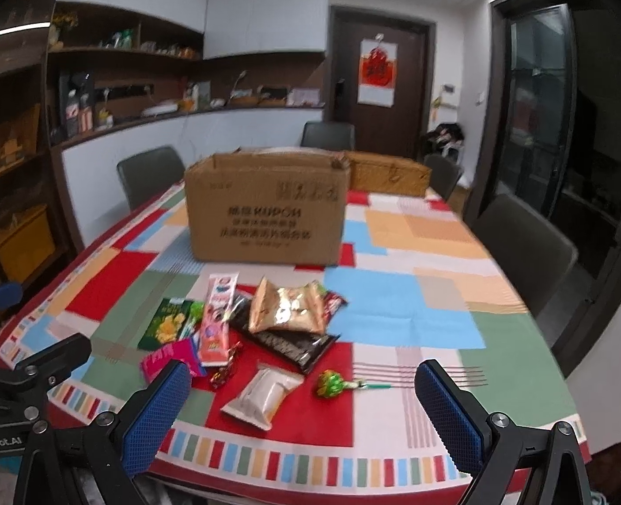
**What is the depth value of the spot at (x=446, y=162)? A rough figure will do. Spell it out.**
Ninety-four centimetres.

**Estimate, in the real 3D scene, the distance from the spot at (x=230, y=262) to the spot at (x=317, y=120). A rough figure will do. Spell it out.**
One hundred ninety-six centimetres.

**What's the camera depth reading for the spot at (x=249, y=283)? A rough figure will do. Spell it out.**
Thirty-eight centimetres.

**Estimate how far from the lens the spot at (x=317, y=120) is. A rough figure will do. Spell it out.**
Two hundred four centimetres.

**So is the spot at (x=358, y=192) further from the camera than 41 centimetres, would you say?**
Yes.

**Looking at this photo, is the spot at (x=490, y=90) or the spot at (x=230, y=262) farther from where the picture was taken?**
The spot at (x=490, y=90).

